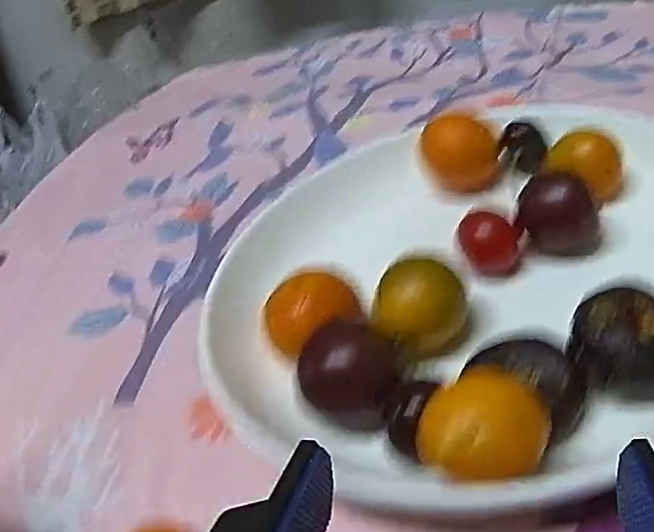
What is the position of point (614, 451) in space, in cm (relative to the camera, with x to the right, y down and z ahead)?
(9.1, 6.0, 17.4)

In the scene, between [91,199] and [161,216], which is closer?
[161,216]

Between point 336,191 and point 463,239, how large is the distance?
0.329ft

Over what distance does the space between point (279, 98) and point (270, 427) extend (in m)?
0.411

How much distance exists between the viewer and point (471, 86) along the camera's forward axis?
45.5cm

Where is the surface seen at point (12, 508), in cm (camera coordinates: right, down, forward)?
(-16.4, 11.3, 25.8)

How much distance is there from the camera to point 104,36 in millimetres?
1332

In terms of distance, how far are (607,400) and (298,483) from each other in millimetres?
137

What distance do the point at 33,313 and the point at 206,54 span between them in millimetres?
997

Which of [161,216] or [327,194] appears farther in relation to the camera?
[161,216]

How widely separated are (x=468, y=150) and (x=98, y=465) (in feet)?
0.799

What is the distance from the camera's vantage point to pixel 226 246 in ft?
1.227

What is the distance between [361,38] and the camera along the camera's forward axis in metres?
0.656

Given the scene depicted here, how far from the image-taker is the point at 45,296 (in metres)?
0.410

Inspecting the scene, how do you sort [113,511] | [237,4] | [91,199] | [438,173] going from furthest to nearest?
[237,4]
[91,199]
[438,173]
[113,511]

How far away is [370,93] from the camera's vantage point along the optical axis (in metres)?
0.499

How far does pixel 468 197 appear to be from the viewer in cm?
32.5

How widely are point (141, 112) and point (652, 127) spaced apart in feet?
1.890

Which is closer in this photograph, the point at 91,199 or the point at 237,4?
the point at 91,199

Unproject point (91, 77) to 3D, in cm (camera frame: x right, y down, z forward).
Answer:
(-53.5, -40.5, 123.1)

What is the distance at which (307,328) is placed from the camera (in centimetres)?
24.0

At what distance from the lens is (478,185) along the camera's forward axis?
1.056ft

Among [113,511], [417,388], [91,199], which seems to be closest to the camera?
[417,388]
